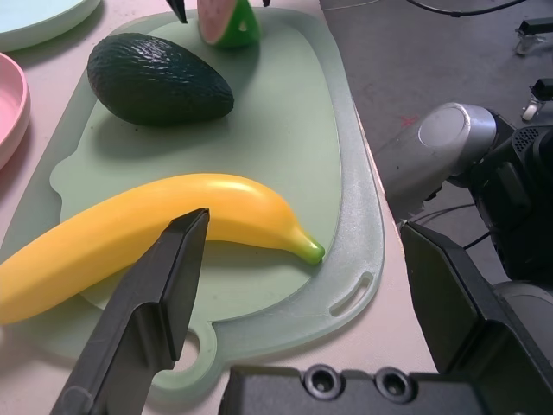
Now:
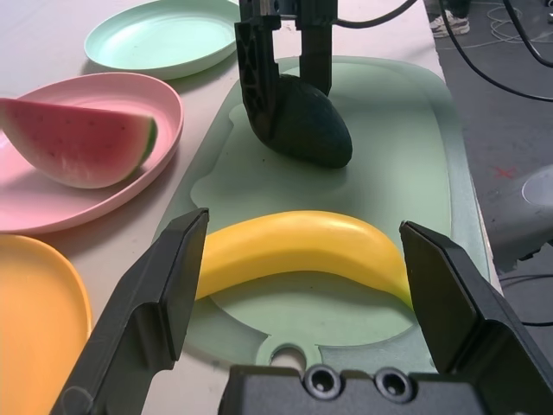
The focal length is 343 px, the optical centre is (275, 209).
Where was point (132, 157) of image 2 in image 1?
out of view
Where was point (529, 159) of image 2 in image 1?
[427, 106]
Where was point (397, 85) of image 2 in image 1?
[279, 32]
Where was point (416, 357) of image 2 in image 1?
[316, 310]
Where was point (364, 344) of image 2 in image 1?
[261, 309]
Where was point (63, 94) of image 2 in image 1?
out of view
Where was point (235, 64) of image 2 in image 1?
[96, 26]
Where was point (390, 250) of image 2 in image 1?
[278, 203]
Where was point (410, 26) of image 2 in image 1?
out of view
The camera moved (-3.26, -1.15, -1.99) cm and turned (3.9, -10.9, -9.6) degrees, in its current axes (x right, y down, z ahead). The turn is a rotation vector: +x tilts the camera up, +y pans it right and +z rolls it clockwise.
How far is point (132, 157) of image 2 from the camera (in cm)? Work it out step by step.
Match in image 1: out of view, so can't triangulate
Depth by eye ≈ 25.7 cm
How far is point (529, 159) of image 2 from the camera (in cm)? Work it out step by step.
Match in image 1: (427, 106)
Lens distortion: small
With the camera's turn undone = (427, 106) rotated by (-3.9, 10.9, 9.6) degrees = (525, 156)
Disparity in x = 525 - 529 = -4 px, too small to triangulate
Depth by eye ≈ 126.3 cm
